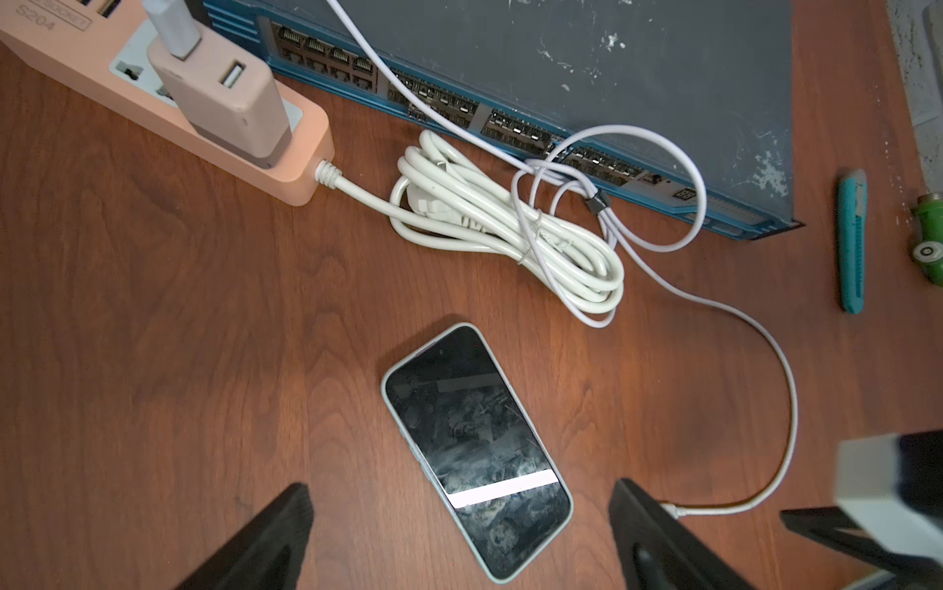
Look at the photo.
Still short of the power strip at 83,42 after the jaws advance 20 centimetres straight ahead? no
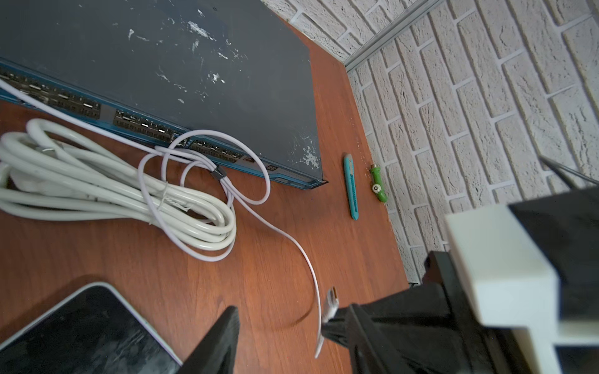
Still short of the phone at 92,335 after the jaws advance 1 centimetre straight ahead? yes
